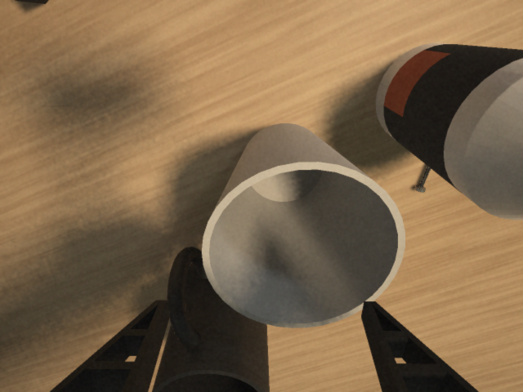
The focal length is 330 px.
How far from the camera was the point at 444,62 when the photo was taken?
156 millimetres

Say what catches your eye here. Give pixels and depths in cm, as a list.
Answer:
- bolt (421, 186): 23.6 cm
- cup (301, 232): 20.9 cm
- mug (212, 340): 18.9 cm
- bottle (460, 119): 12.6 cm

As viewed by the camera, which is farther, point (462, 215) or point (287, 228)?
point (462, 215)

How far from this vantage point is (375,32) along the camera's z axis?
0.195m

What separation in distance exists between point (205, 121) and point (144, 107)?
3.9 centimetres

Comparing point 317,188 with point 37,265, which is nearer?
point 317,188

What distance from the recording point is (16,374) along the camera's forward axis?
12.85 inches

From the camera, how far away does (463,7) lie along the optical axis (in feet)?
0.622

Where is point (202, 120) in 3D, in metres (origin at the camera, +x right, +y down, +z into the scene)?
(-0.039, -0.049, 0.216)

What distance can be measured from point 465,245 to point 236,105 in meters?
0.210

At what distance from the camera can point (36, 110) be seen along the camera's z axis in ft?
0.694

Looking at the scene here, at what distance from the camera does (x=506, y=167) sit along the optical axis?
0.112 metres

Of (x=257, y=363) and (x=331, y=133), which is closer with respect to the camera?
(x=257, y=363)

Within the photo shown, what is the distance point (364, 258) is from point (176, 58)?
156mm

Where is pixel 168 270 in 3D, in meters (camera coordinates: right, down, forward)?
(-0.076, 0.060, 0.271)

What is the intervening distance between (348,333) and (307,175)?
0.556ft

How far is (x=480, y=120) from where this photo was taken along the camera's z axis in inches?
4.58

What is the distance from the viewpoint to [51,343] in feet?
1.009
